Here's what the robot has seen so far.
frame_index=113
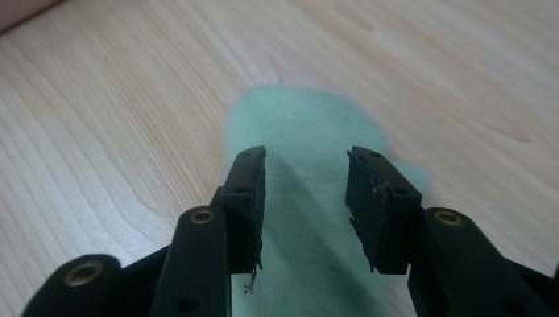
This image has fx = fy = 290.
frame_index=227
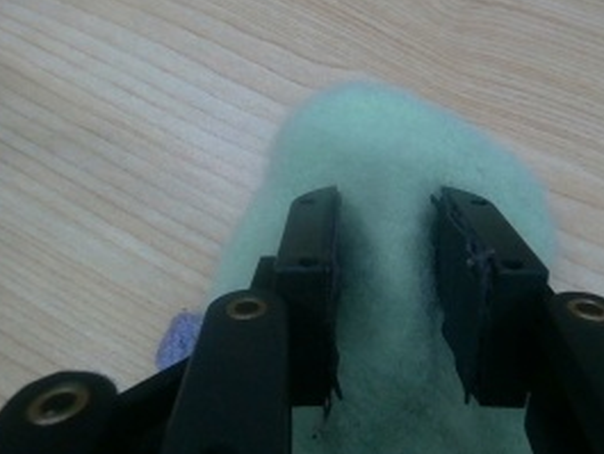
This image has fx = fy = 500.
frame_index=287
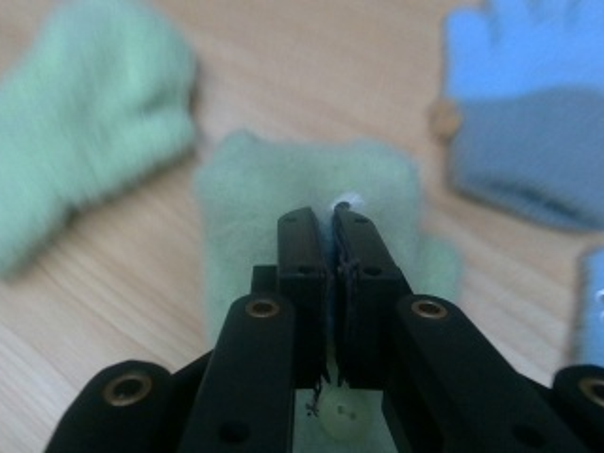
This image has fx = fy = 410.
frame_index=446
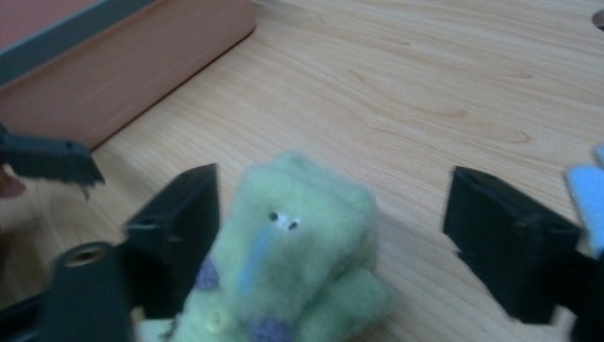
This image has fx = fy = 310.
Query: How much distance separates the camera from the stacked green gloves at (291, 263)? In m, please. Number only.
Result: 0.125
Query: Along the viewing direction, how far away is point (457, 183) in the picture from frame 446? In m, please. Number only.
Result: 0.088
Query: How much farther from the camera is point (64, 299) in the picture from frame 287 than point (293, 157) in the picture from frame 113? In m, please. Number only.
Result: 0.031
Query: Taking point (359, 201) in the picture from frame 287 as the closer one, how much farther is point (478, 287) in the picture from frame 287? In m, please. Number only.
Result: 0.043
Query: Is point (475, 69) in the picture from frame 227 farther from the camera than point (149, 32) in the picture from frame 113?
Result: no
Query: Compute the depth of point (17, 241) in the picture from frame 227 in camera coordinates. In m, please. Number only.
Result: 0.129
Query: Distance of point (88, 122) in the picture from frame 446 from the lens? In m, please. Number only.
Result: 0.233
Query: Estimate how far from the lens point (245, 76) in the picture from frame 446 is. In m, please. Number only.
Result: 0.280
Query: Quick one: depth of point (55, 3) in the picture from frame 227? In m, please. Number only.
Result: 0.168
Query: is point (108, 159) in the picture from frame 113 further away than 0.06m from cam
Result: yes
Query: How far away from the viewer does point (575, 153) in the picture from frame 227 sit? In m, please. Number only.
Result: 0.132
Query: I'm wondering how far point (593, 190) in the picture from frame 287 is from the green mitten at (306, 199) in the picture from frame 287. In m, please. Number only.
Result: 0.108
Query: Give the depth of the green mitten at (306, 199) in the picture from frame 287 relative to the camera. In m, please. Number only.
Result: 0.100
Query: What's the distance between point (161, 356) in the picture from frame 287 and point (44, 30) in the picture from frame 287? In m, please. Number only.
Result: 0.137
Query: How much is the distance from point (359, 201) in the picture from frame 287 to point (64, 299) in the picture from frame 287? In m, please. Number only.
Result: 0.105
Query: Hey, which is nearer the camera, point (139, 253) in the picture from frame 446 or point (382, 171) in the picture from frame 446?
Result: point (139, 253) in the picture from frame 446
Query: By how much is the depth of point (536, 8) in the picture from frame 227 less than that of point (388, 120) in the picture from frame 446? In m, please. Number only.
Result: 0.068
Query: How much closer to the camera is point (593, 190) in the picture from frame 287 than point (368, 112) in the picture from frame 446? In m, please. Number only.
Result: 0.088
